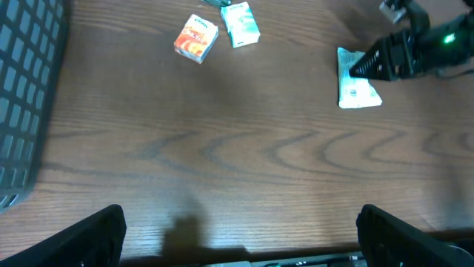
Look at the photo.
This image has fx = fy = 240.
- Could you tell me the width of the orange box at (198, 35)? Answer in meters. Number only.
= 0.055
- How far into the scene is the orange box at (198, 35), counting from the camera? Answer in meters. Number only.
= 0.418
